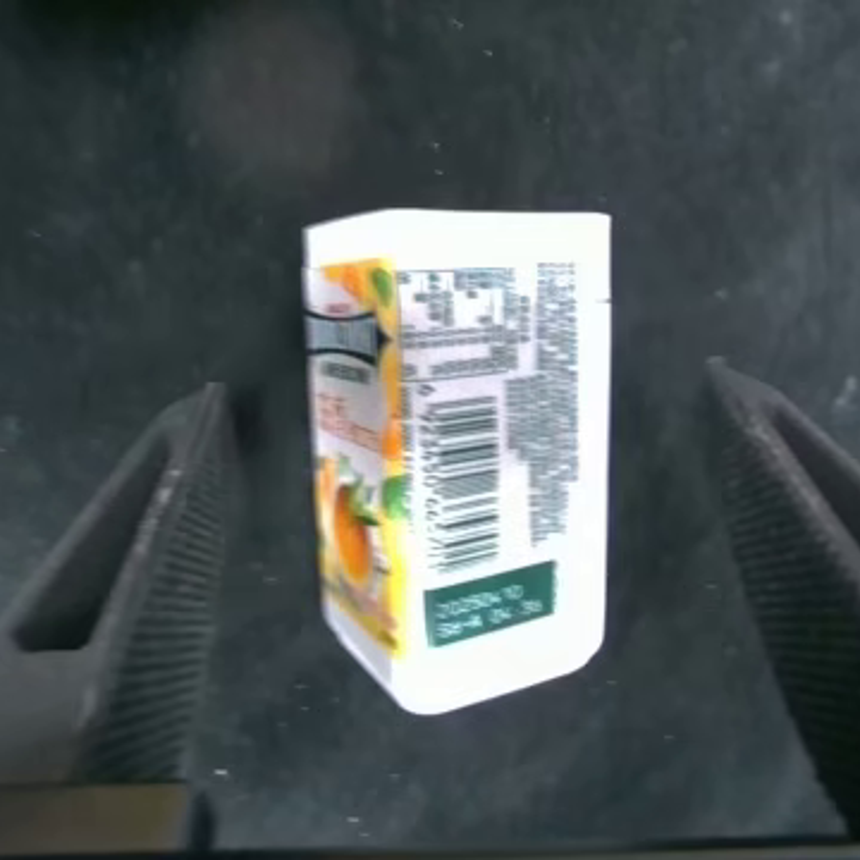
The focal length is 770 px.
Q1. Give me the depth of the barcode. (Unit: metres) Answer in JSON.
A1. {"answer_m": 0.117}

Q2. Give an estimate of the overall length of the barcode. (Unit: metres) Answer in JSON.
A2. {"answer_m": 0.026}

